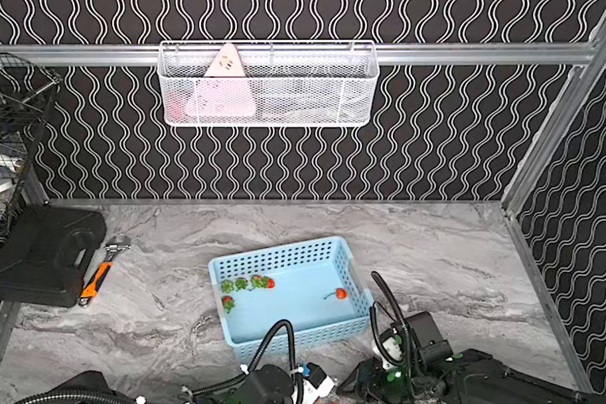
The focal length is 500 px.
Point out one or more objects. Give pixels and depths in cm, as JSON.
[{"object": "orange handled wrench", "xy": [115, 245], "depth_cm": 112.5}, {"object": "black plastic case", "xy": [45, 255], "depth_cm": 105.1}, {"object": "pink triangular object", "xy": [225, 90], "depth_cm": 87.5}]
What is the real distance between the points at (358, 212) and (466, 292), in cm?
30.8
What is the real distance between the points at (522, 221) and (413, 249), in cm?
33.6
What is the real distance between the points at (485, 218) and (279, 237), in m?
0.506
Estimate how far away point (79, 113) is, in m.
1.080
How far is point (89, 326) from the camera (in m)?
1.009
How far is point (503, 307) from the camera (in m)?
1.041
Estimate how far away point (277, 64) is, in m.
0.939
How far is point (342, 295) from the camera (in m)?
1.041
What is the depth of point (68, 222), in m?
1.098
